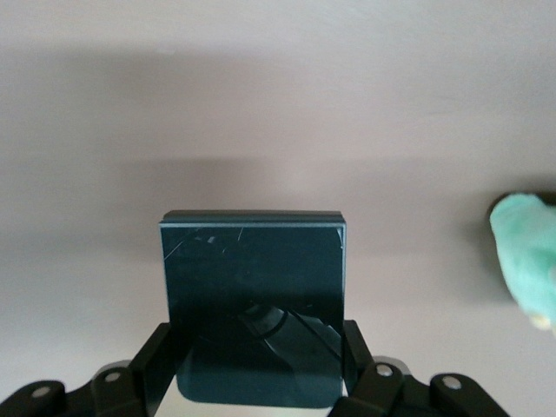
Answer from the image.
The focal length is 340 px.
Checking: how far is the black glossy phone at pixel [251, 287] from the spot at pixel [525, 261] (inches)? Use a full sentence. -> distance from the black glossy phone at pixel [251, 287] to the spot at pixel [525, 261] is roughly 8.7 inches
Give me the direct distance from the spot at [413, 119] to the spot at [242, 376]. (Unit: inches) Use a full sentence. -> Measured point to point, the spot at [413, 119] and the spot at [242, 376] are 8.0 inches apart.
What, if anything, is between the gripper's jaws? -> A dark, glossy, flat rectangular object is between the jaws.
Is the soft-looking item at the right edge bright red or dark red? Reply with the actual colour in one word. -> Turquoise
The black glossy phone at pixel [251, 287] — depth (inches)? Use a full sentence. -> The black glossy phone at pixel [251, 287] sits 5.2 inches from the camera.
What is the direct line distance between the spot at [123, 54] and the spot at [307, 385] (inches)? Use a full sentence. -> The distance of the spot at [123, 54] from the spot at [307, 385] is about 8.5 inches.
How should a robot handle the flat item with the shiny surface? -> Grip it gently by its edges, without squeezing hard or scraping its glossy face.
